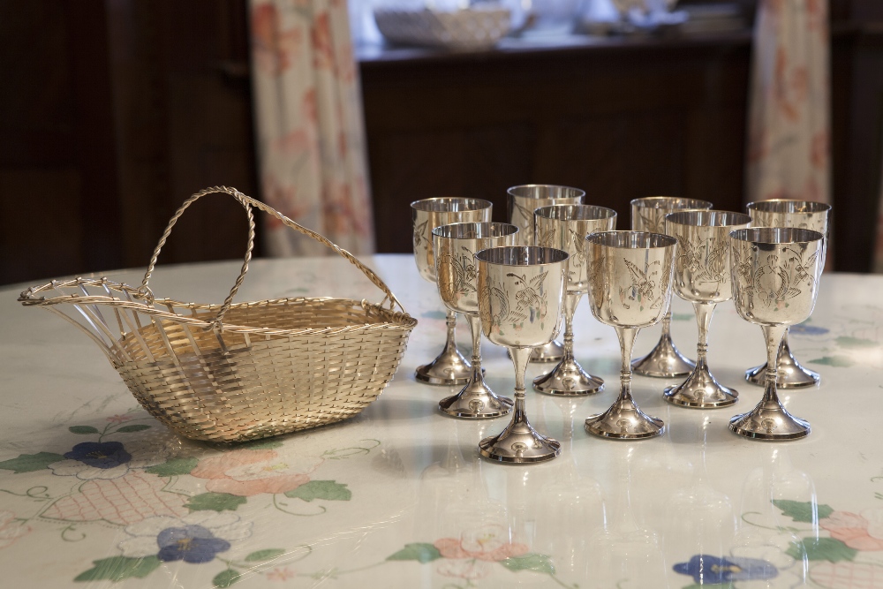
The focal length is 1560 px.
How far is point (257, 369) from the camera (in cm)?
109.7
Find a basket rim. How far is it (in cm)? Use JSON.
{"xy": [149, 308], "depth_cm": 105.9}
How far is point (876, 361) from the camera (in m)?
1.294
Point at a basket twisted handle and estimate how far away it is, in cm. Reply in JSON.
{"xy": [251, 245], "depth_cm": 111.8}
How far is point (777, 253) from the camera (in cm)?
108.7
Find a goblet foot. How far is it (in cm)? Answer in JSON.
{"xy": [769, 423], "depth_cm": 113.9}
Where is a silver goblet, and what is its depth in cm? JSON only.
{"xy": [521, 331], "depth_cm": 106.8}
